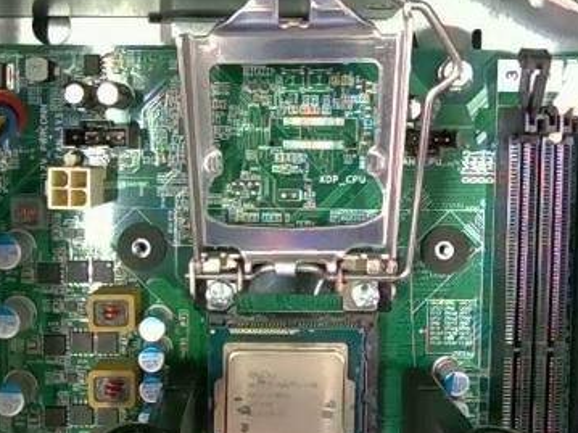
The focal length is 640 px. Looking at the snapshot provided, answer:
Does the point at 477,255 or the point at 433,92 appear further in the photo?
the point at 477,255

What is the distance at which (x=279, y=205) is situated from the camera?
15.8 cm

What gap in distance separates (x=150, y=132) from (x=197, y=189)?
1.9cm

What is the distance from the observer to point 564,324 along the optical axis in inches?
6.28

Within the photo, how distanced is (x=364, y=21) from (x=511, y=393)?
9.9 cm

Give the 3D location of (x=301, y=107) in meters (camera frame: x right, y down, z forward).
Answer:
(0.003, -0.027, 0.155)

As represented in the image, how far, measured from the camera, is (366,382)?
0.160 m

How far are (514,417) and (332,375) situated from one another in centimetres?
4.9

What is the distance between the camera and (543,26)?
163 millimetres

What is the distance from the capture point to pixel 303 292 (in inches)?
6.18

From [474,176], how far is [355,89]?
0.037m

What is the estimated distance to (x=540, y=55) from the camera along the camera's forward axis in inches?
5.68

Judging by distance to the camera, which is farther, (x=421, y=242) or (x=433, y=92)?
(x=421, y=242)

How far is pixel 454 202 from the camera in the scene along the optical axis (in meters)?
0.159

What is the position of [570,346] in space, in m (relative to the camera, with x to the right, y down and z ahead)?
(0.070, 0.032, 0.162)

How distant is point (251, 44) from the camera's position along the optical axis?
0.130 m
